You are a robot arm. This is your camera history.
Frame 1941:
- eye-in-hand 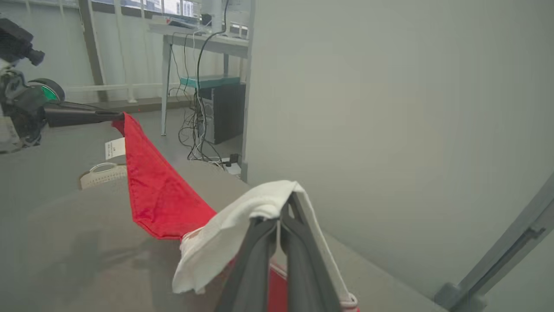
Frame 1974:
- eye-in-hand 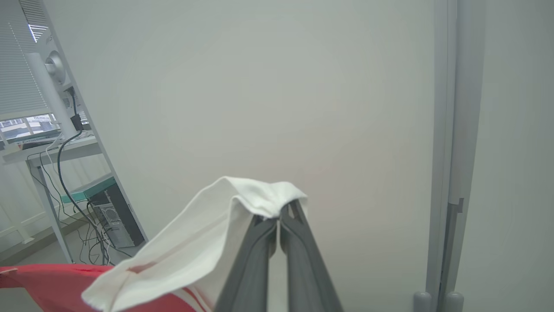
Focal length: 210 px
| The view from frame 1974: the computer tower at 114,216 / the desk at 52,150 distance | 0.47 m |
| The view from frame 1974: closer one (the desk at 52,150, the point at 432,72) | the point at 432,72 |
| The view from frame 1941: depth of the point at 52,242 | 0.40 m |
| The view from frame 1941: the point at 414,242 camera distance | 0.64 m |
